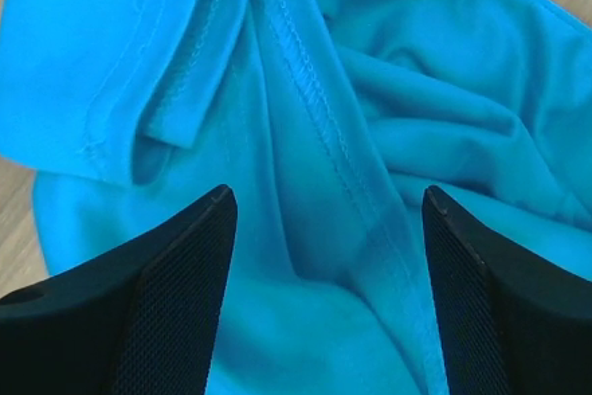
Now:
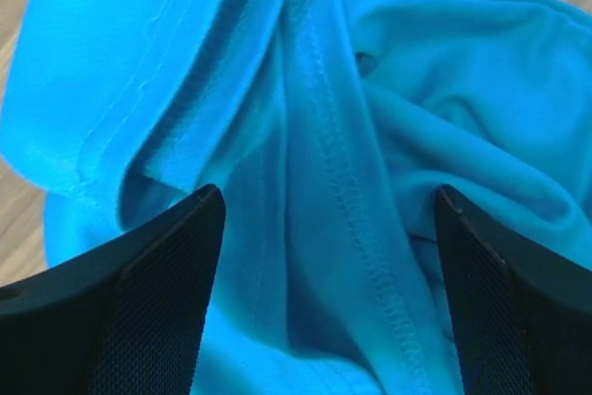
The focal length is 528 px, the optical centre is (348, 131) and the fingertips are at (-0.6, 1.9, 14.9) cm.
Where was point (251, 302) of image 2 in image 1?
[251, 245]
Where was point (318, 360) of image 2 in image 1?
[317, 296]
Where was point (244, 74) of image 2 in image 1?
[228, 38]
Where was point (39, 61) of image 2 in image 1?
[26, 45]
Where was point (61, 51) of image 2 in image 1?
[47, 34]
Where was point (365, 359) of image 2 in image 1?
[358, 288]
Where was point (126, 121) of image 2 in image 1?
[129, 83]
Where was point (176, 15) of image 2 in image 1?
out of view
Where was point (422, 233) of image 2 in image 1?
[399, 168]
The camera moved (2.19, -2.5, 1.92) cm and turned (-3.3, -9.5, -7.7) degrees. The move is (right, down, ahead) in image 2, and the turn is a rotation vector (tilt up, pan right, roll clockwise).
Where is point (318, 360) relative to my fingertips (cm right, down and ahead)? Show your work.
Match in image 1: (317, 296)
Lens distortion: small
With the camera's turn undone = (317, 296) rotated by (3.3, 9.5, 7.7) degrees = (385, 264)
Parallax in y = 264 - 360 = -96 px
Pixels from centre = 264 - 131 = 133 px
Depth = (focal length × move down - pixels from centre × move ahead) / parallax = (528 × (-2.5) - 133 × 1.92) / (-96) = (-1320 - 255.36) / (-96) = -1575.36 / (-96) = 16.4 cm
Right of the camera = (x - centre x) × depth / focal length = (318 - 348) × 16.4 / 528 = -0.9 cm
Down from the camera = (y - centre y) × depth / focal length = (360 - 131) × 16.4 / 528 = 7.1 cm
From the fingertips = (right, down, depth) - fingertips = (-0.9, 7.1, 16.4) - (-0.6, 1.9, 14.9) = (-0.3, 5.2, 1.5) cm
Would the fingertips close on that exact spot? no
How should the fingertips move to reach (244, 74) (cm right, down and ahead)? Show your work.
Match in image 1: (228, 38)
Lens distortion: small
With the camera's turn undone = (228, 38) rotated by (3.3, 9.5, 7.7) degrees = (332, -1)
Parallax in x = 332 - 244 = 88 px
Pixels from centre = 332 - 348 = -16 px
Depth = (focal length × move right - pixels from centre × move ahead) / parallax = (528 × 2.19 - (-16) × 1.92) / 88 = (1156.32 - (-30.72)) / 88 = 1187.04 / 88 = 13.5 cm
Right of the camera = (x - centre x) × depth / focal length = (244 - 348) × 13.5 / 528 = -2.7 cm
Down from the camera = (y - centre y) × depth / focal length = (74 - 131) × 13.5 / 528 = -1.5 cm
From the fingertips = (right, down, depth) - fingertips = (-2.7, -1.5, 13.5) - (-0.6, 1.9, 14.9) = (-2.1, -3.4, -1.4) cm
Would the fingertips close on that exact spot? no
